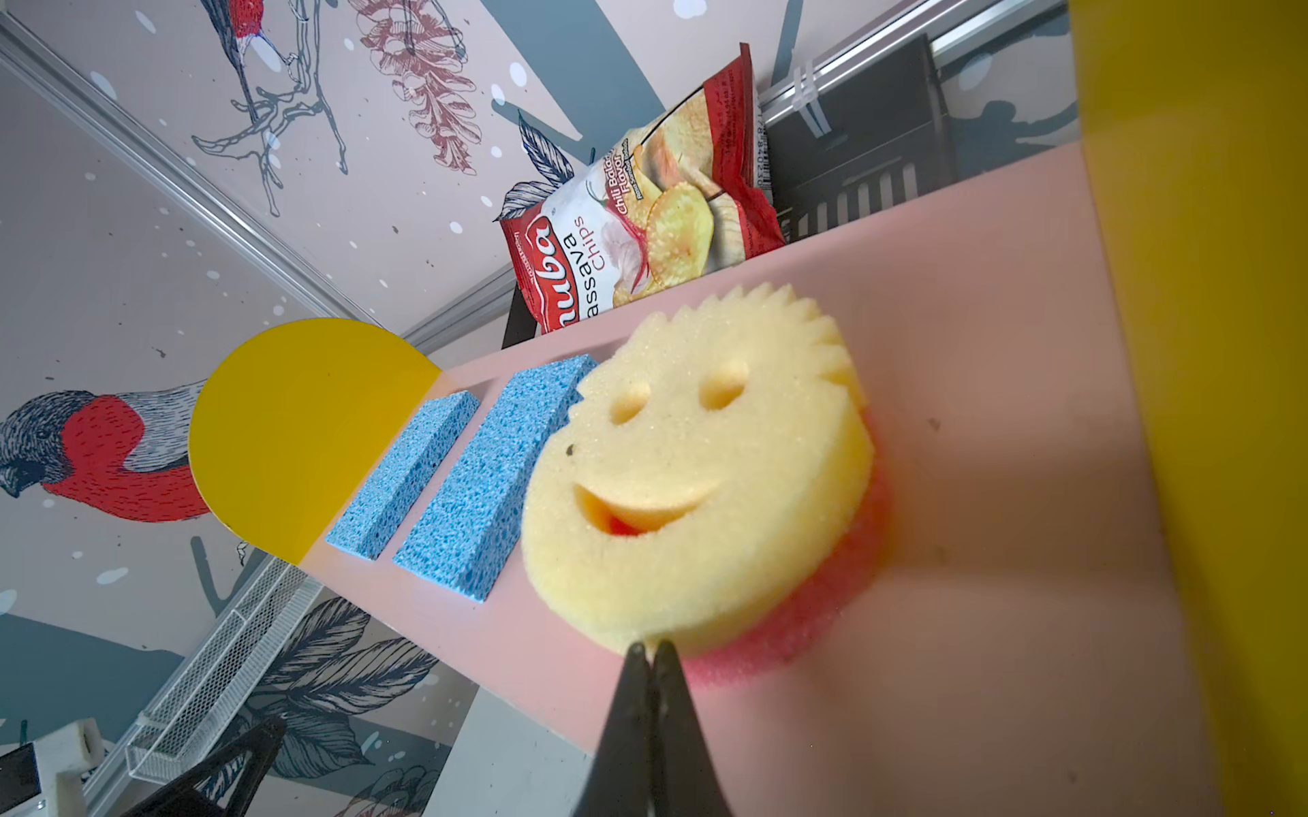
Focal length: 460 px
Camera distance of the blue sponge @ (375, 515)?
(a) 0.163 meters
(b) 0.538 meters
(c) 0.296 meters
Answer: c
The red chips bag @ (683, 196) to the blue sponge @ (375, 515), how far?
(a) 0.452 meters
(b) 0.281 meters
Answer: b
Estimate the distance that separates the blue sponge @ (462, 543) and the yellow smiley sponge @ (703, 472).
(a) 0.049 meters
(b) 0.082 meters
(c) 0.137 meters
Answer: c
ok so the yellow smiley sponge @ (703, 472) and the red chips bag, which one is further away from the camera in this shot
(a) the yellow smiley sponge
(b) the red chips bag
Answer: b
